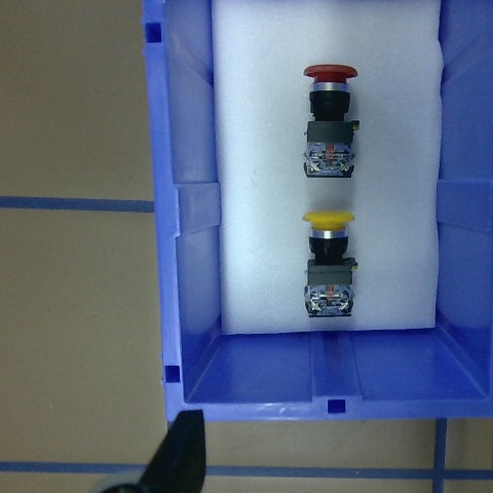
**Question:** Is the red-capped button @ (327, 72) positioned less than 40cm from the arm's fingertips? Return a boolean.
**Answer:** True

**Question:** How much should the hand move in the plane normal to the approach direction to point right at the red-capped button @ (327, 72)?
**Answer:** Left: 0.7cm and up: 15.9cm

